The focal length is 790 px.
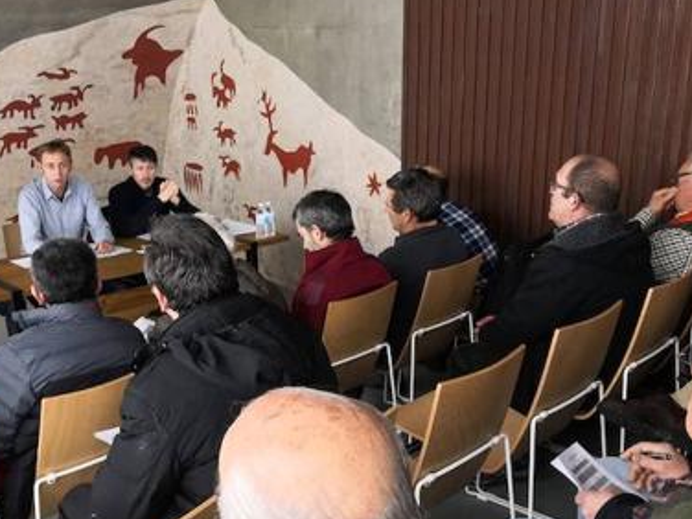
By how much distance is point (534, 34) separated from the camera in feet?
13.8

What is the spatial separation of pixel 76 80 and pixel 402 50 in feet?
8.42

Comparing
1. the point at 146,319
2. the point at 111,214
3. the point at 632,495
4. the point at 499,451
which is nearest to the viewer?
the point at 632,495

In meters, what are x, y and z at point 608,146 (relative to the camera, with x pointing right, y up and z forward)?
(1.31, 0.57, 4.08)

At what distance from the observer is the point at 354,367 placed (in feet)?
10.6

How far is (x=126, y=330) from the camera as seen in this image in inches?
93.7

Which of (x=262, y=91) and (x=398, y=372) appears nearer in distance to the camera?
(x=398, y=372)

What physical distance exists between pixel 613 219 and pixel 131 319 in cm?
195

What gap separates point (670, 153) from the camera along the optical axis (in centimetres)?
388

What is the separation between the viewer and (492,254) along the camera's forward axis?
399 cm

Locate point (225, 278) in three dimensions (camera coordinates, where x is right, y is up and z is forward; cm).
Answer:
(-31, -5, 205)

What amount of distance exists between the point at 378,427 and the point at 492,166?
147 inches

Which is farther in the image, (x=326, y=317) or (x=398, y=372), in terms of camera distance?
(x=398, y=372)

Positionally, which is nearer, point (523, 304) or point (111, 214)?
point (523, 304)

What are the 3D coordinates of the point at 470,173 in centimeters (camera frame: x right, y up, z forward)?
(71, 50, 467)

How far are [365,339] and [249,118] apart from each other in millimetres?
3082

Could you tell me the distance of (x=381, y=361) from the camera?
3584 mm

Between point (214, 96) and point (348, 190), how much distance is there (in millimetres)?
1552

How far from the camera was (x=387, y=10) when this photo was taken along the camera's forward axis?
479 cm

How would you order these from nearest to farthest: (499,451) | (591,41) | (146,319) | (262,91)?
(499,451) → (146,319) → (591,41) → (262,91)

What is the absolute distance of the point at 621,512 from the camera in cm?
191

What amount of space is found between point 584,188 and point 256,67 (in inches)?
126

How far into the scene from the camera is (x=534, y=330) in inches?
117
